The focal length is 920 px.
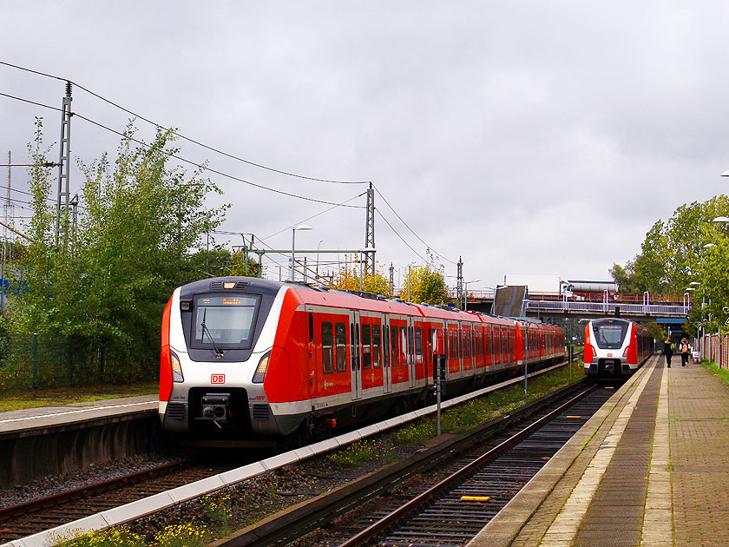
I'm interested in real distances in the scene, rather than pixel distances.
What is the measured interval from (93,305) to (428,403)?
9.43m

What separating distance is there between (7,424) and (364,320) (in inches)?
268

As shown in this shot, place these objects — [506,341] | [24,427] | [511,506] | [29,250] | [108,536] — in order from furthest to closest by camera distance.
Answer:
[506,341] > [29,250] > [24,427] > [511,506] > [108,536]

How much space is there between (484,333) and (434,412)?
12.6 metres

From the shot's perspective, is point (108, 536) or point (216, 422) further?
point (216, 422)

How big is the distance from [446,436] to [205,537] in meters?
10.0

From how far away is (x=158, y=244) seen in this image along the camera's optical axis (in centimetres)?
2661

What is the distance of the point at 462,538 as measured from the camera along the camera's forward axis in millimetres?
9788

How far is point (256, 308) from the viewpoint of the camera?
1418 cm

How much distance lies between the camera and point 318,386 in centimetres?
1534

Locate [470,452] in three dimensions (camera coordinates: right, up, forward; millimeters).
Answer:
(1935, -3263, 16839)

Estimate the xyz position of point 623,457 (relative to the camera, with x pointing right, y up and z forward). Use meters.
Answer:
(3.88, -2.75, 13.89)

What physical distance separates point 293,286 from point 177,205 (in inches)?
516

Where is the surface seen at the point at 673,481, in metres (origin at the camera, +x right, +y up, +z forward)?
(3.78, -2.54, 11.33)

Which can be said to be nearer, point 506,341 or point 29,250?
point 29,250

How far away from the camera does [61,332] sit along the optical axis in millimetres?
23976

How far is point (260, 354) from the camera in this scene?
13.8m

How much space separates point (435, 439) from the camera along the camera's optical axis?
1797 centimetres

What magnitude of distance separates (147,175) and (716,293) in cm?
2967

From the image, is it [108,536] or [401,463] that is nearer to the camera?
[108,536]

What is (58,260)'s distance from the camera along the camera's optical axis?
24.1 m

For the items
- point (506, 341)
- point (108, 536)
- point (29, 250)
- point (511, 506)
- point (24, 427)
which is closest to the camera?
point (108, 536)

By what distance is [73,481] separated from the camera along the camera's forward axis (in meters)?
13.2
